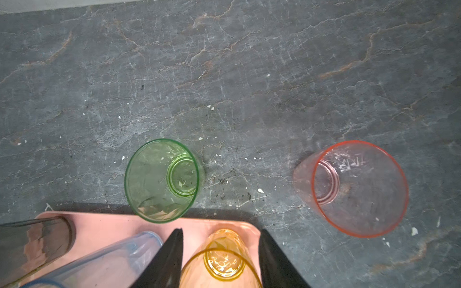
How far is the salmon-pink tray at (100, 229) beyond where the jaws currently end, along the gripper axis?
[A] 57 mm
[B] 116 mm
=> [B]
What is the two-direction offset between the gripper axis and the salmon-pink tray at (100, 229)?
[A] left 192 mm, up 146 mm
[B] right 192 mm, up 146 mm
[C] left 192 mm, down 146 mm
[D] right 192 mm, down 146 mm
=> [C]
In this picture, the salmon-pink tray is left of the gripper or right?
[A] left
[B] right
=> [A]
